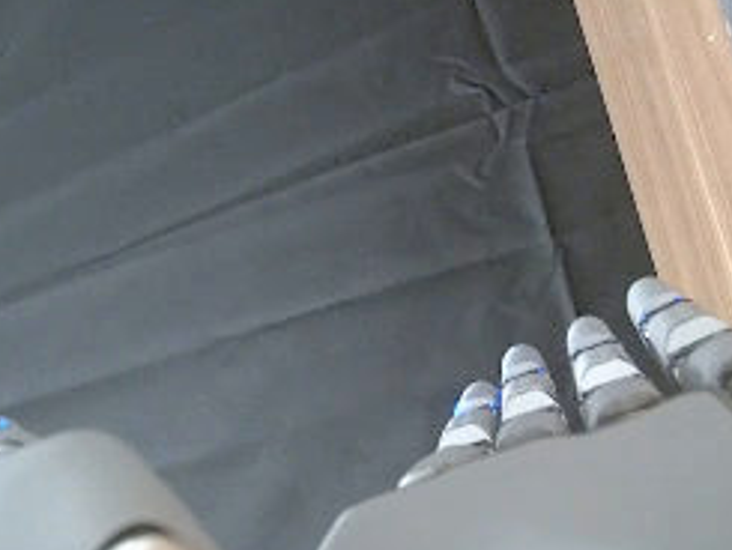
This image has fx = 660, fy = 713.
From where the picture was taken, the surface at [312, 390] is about 53.6 cm away.
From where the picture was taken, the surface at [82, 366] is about 58.6 cm away.
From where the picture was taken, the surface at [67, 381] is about 58.7 cm away.
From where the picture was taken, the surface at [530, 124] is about 52.2 cm away.
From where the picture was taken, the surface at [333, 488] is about 52.2 cm away.
